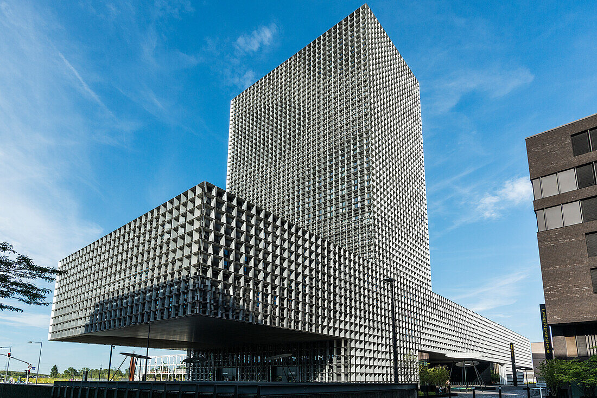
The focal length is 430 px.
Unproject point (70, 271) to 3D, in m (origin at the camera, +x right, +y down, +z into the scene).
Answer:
(-39.85, 12.68, 75.94)

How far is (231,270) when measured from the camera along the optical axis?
52.7 m

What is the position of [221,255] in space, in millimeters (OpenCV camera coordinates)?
(-9265, 6729, 51969)

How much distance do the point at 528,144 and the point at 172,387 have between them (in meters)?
43.3

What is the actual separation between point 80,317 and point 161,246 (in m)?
24.4

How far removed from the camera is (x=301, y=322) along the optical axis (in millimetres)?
62500

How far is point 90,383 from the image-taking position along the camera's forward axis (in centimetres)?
3812

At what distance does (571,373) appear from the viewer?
3606 cm

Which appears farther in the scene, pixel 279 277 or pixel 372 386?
pixel 279 277

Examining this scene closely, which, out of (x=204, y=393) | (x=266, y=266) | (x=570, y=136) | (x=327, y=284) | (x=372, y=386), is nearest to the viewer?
(x=204, y=393)

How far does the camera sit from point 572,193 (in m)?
43.2

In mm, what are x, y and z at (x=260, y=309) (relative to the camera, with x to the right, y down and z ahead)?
(-4872, 14265, 56031)

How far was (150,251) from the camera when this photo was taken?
58.4 meters

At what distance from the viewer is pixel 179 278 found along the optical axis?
2034 inches

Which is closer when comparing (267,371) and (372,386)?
(372,386)

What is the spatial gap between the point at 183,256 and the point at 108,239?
22.7m

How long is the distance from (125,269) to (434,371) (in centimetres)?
5011

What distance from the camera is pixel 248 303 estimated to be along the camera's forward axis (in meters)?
54.3

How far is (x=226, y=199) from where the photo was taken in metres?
54.2

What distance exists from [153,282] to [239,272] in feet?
38.0

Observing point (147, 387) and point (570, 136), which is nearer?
point (147, 387)

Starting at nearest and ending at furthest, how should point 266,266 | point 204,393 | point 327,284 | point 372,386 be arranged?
point 204,393, point 372,386, point 266,266, point 327,284

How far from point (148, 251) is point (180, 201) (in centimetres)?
937
